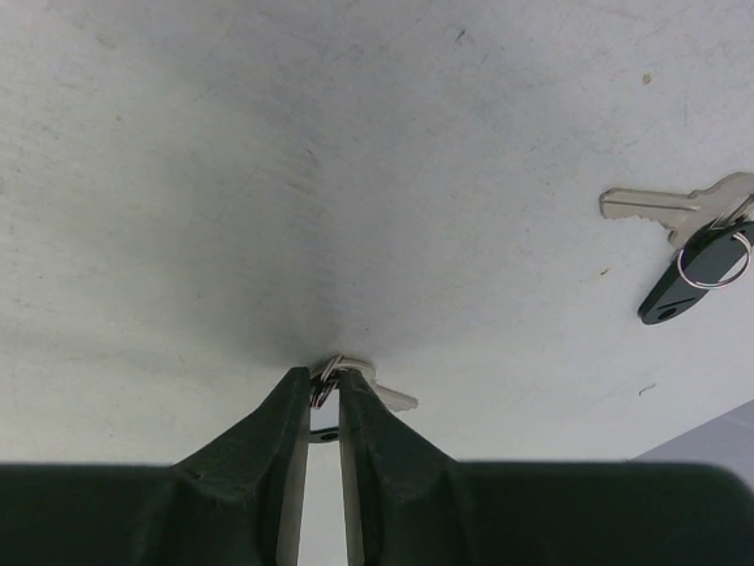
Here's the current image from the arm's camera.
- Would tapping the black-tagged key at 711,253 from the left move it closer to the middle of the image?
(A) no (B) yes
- A
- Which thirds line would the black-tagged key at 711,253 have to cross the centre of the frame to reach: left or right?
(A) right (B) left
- B
